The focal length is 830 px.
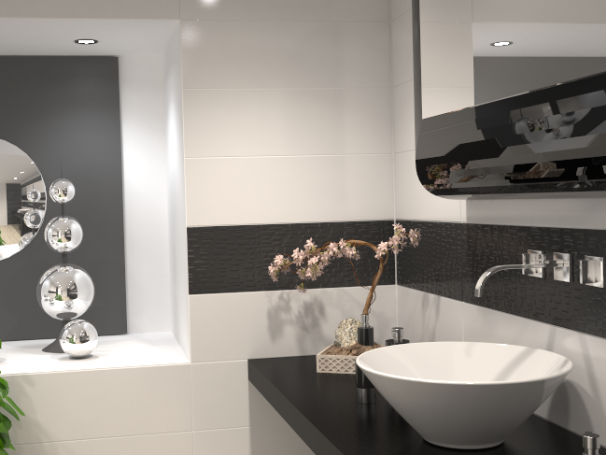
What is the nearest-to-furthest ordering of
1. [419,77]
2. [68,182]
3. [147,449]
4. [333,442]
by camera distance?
[333,442], [419,77], [147,449], [68,182]

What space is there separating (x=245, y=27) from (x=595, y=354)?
1.92 m

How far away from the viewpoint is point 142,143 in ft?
13.5

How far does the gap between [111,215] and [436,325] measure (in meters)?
1.76

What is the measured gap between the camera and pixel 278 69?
3431 millimetres

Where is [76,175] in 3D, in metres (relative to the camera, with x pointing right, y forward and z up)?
(-1.12, 4.03, 0.26)

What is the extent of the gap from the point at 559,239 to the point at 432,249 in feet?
2.88

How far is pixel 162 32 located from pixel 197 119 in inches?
19.2

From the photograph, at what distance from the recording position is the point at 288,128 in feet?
11.3

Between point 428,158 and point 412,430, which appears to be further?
point 428,158

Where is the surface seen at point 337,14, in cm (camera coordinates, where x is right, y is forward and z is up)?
(14, 349, 89)

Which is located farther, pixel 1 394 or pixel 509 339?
pixel 1 394

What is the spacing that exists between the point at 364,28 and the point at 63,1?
1.25 meters

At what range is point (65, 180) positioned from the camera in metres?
3.69

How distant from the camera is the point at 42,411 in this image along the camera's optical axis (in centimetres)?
323

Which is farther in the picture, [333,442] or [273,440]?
[273,440]

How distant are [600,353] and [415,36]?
1108mm

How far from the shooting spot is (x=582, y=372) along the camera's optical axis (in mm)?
2273

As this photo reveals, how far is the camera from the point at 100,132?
405cm

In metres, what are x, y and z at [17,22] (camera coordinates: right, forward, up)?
(-1.15, 3.25, 0.82)

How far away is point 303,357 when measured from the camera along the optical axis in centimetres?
345

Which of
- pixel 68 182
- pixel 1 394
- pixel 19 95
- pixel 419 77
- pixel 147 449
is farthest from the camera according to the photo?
pixel 19 95

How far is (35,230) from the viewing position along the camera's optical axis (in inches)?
157
